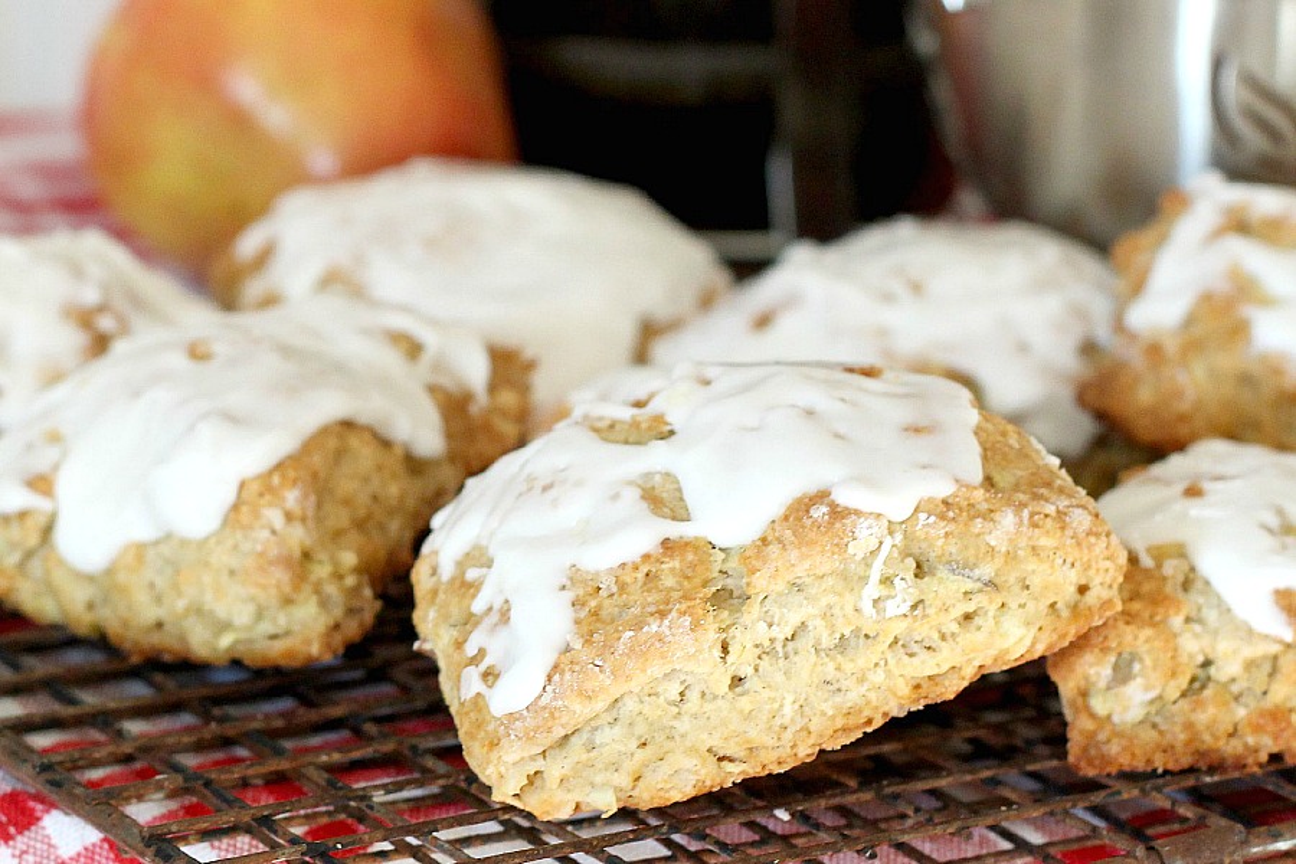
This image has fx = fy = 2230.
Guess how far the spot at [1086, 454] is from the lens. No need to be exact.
34 cm
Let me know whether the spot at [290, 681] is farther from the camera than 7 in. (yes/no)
yes
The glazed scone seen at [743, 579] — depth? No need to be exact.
26 cm
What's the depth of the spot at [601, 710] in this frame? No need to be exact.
26 cm
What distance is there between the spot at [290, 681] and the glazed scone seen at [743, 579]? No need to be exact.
7 cm
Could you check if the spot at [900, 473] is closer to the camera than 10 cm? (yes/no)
no
